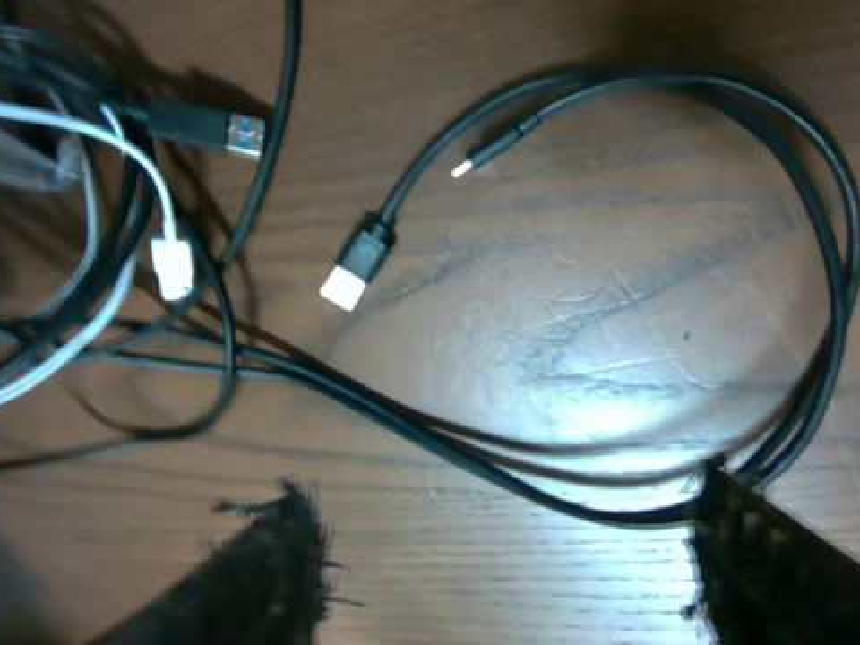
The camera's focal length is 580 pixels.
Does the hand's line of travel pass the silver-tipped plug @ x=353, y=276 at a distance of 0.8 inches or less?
Nope
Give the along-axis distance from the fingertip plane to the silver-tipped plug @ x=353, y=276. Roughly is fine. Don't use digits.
Five inches
